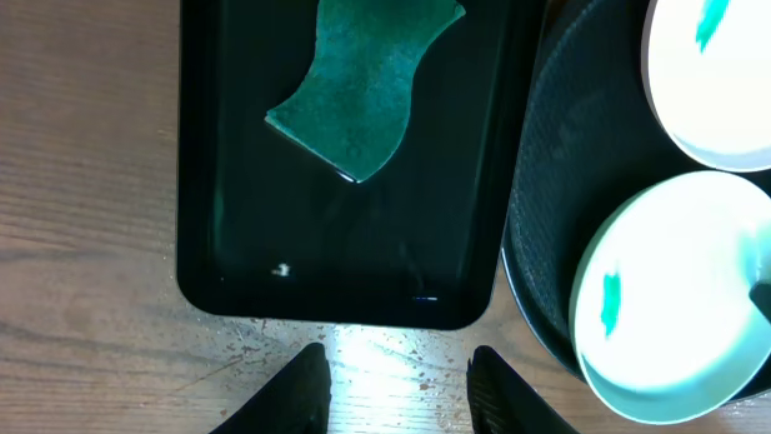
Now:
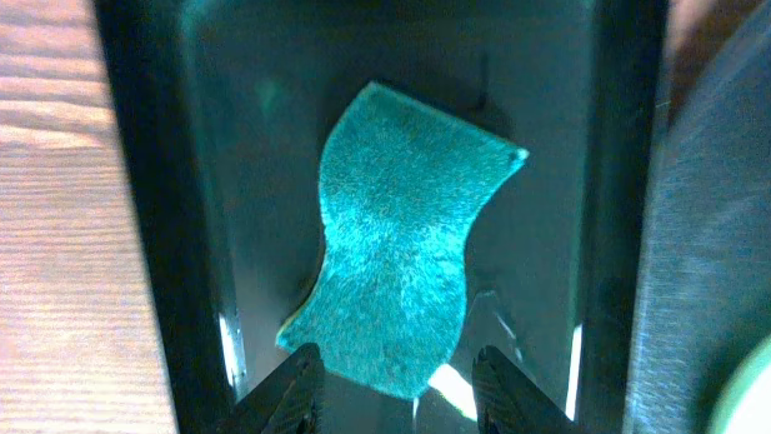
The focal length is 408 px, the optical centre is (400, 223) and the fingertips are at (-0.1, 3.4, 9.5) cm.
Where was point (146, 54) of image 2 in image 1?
out of view
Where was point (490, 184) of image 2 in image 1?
[439, 24]
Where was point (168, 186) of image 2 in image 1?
out of view
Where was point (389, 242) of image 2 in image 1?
[364, 51]
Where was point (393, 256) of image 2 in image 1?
[365, 62]
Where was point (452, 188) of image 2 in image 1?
[413, 20]
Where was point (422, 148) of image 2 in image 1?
out of view
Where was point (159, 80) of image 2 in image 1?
out of view
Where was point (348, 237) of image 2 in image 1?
[333, 46]
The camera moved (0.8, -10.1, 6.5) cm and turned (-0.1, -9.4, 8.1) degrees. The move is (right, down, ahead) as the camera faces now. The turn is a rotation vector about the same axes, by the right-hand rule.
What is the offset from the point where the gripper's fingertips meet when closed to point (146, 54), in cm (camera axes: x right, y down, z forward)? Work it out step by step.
Match in image 1: out of view, so can't triangulate
Depth by eye ≈ 15.4 cm
Right of the camera ≈ -9.7 cm
Down from the camera ≈ -6.5 cm
Offset = (right, down, depth) − fingertips = (-9.7, -6.5, 15.4) − (-0.1, 3.4, 9.5) = (-9.6, -9.9, 5.9) cm
If I closed now, would that point be between the fingertips? no
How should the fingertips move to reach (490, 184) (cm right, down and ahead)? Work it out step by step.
Match in image 1: (439, 24)
Lens distortion: small
Corrected for the turn = (439, 24) rotated by (0.1, 9.4, -8.1) degrees = (478, 10)
Disparity in y = 10 − 184 = -174 px
Pixels from centre = 10 − 223 = -213 px
Depth = (focal length × move down − pixels from centre × move ahead) ÷ disparity = (408 × (-10.1) − (-213) × 6.5) ÷ (-174) = (-4120.8 − (-1384.5)) ÷ (-174) = -2736.3 ÷ (-174) = 15.7 cm
Right of the camera = (x − centre x) × depth ÷ focal length = (490 − 400) × 15.7 ÷ 408 = 3.5 cm
Down from the camera = (y − centre y) × depth ÷ focal length = (184 − 223) × 15.7 ÷ 408 = -1.5 cm
Offset = (right, down, depth) − fingertips = (3.5, -1.5, 15.7) − (-0.1, 3.4, 9.5) = (3.6, -4.9, 6.2) cm
If I closed now, would that point be between the fingertips? no
